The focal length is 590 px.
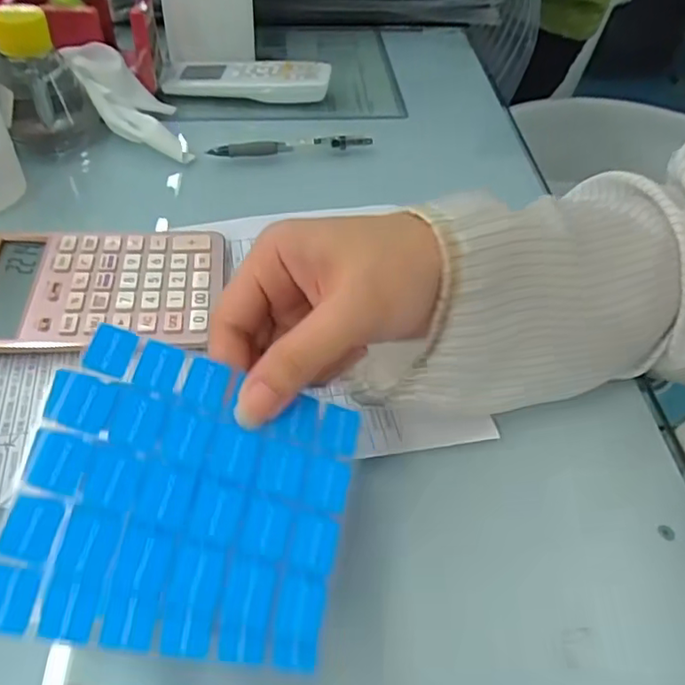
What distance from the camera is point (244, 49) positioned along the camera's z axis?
635mm

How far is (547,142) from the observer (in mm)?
1090

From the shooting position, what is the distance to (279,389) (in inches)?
8.74

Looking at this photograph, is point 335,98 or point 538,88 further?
point 538,88

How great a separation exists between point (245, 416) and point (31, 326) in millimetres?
187

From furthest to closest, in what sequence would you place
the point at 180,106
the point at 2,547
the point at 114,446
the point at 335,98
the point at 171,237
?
the point at 335,98
the point at 180,106
the point at 171,237
the point at 114,446
the point at 2,547

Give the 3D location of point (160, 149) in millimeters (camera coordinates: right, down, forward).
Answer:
(-155, -163, 488)

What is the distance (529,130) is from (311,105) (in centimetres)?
63.4

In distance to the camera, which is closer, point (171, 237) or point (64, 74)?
point (171, 237)

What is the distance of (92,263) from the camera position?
0.37 metres

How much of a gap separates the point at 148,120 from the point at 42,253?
0.568 feet

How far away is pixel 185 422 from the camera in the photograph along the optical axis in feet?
0.71

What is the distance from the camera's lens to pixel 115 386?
21.3cm

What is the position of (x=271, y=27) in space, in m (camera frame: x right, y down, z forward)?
(-0.082, -0.361, 0.676)

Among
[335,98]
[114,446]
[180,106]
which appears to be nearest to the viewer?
[114,446]

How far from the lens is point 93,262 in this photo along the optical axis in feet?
1.23

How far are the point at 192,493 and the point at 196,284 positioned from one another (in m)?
0.19

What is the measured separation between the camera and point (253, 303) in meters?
0.24

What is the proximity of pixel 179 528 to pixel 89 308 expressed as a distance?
0.20 m

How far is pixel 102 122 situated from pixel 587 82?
1843 millimetres

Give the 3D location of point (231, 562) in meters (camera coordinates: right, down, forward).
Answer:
(-0.039, 0.077, 0.202)

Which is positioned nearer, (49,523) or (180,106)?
(49,523)

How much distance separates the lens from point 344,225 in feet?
0.78
